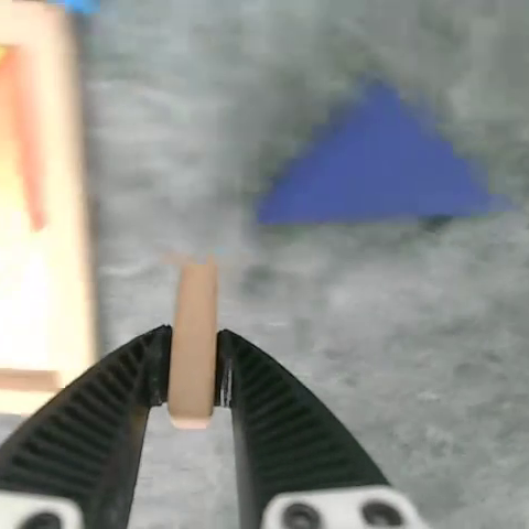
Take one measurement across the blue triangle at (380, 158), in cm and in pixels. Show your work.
Physical size ≈ 3.5 cm
Opposite edges: (377, 84), (384, 219)
Size in pixels = √((384 - 377)² + (219 - 84)²) = 135 px
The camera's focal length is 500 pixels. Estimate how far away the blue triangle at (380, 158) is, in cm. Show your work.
Distance = focal length × physical size / size in pixels = 500 × 3.5 / 135 = 13.0 cm
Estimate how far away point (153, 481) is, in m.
0.187
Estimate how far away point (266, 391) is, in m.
0.104
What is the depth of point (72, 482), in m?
0.080
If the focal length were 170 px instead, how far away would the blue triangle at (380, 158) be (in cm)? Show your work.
Distance = focal length × physical size / size in pixels = 170 × 3.5 / 135 = 4.4 cm
